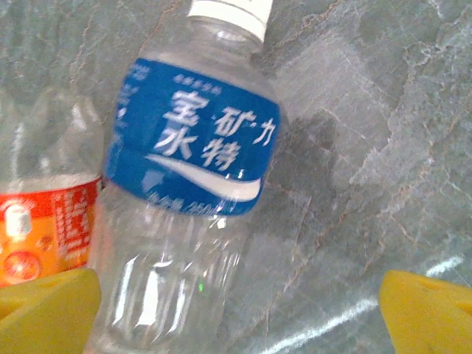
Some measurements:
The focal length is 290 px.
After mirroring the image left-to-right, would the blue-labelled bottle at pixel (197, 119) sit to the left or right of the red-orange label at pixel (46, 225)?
left
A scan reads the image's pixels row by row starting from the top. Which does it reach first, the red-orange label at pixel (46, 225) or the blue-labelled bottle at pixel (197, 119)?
the blue-labelled bottle
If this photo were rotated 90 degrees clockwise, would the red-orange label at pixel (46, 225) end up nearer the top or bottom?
top
